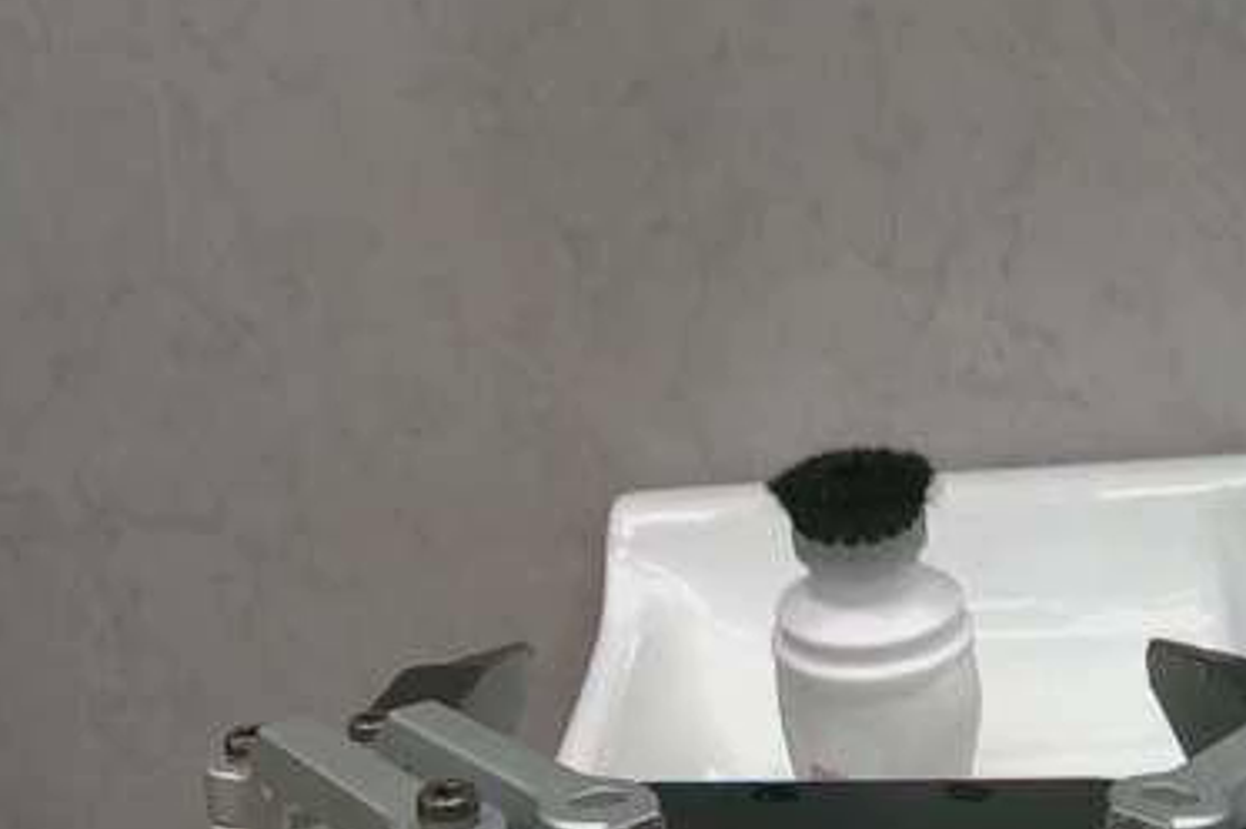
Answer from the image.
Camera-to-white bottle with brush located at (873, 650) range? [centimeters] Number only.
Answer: 24.5
